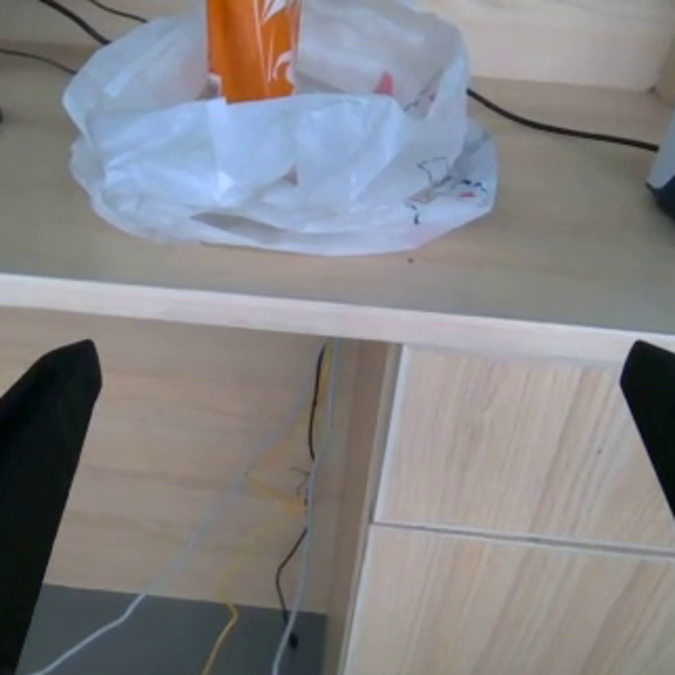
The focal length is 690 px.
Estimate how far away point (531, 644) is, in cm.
48.7
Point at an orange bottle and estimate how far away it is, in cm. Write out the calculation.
Position in the image: (244, 72)
Opposite edges: (210, 51), (296, 51)
Span in the image = 296 - 210 = 86 px
Real span ≈ 5.5 cm
Distance from the camera = focal length × real span / span in the image = 690 × 5.5 / 86 = 44.1 cm
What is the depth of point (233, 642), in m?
1.212
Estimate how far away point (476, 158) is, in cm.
42.8
